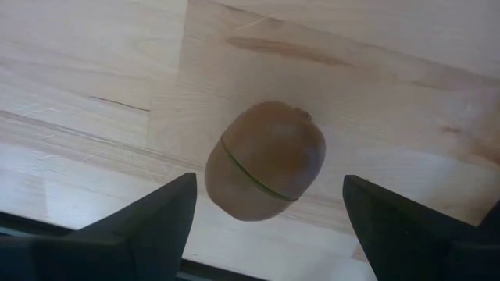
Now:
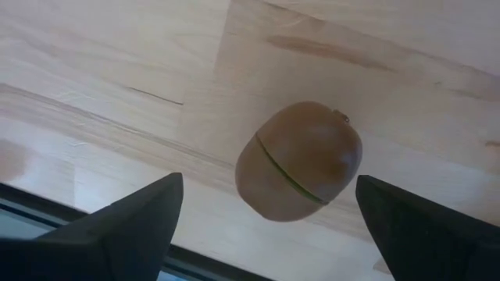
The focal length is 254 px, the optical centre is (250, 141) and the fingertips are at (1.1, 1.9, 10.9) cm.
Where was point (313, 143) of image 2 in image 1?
[275, 142]
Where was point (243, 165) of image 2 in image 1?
[211, 169]
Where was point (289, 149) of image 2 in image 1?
[253, 150]
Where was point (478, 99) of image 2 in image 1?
[433, 89]
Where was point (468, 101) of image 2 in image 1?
[424, 91]
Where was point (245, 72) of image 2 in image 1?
[209, 75]
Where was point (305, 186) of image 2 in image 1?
[271, 185]
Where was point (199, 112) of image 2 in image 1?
[167, 117]
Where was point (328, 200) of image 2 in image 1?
[296, 196]
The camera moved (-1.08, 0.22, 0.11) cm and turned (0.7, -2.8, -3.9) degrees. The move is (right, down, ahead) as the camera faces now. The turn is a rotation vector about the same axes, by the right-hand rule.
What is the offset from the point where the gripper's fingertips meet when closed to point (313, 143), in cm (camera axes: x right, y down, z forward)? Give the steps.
Same point in image 1: (275, 142)
Lens distortion: small
With the camera's turn undone = (275, 142) rotated by (-0.7, 2.8, 3.9) degrees = (287, 147)
Disparity in x = 287 - 313 = -26 px
Pixels from centre = 287 - 250 = 37 px
Depth = (focal length × move right - pixels from centre × move ahead) / disparity = (254 × (-1.08) - 37 × 0.11) / (-26) = (-274.32 - 4.07) / (-26) = -278.39 / (-26) = 10.7 cm
Right of the camera = (x - centre x) × depth / focal length = (313 - 250) × 10.7 / 254 = 2.7 cm
Down from the camera = (y - centre y) × depth / focal length = (143 - 141) × 10.7 / 254 = 0.1 cm
From the fingertips = (right, down, depth) - fingertips = (2.7, 0.1, 10.7) - (1.1, 1.9, 10.9) = (1.6, -1.8, -0.2) cm
Between the fingers? maybe
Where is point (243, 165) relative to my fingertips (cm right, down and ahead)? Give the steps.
Same point in image 1: (211, 169)
Lens distortion: small
With the camera's turn undone = (211, 169) rotated by (-0.7, 2.8, 3.9) degrees = (222, 170)
Disparity in x = 222 - 243 = -21 px
Pixels from centre = 222 - 250 = -28 px
Depth = (focal length × move right - pixels from centre × move ahead) / disparity = (254 × (-1.08) - (-28) × 0.11) / (-21) = (-274.32 - (-3.08)) / (-21) = -271.24 / (-21) = 12.9 cm
Right of the camera = (x - centre x) × depth / focal length = (243 - 250) × 12.9 / 254 = -0.4 cm
Down from the camera = (y - centre y) × depth / focal length = (165 - 141) × 12.9 / 254 = 1.2 cm
From the fingertips = (right, down, depth) - fingertips = (-0.4, 1.2, 12.9) - (1.1, 1.9, 10.9) = (-1.5, -0.7, 2.0) cm
Between the fingers? no
